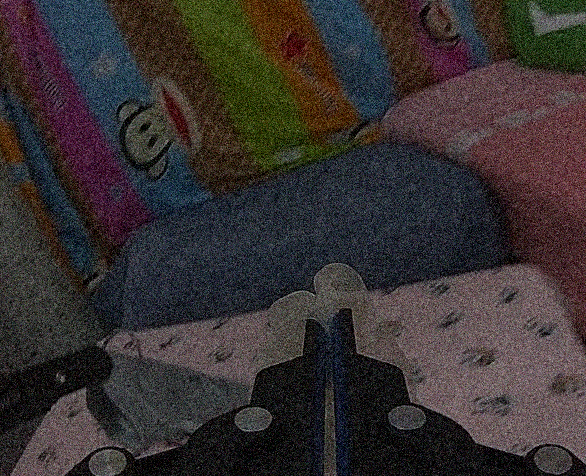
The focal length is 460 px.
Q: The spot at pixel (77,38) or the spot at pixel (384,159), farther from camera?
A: spot at pixel (384,159)
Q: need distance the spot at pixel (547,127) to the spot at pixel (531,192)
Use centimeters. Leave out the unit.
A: 20.6
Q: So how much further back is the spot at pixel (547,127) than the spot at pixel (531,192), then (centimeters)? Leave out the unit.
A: 11.0
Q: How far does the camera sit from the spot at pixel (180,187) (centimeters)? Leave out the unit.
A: 106.6
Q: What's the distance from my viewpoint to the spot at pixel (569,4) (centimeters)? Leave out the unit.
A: 98.3
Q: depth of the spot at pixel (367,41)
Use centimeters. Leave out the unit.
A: 102.8
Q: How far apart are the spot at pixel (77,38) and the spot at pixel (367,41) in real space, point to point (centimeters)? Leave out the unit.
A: 66.4
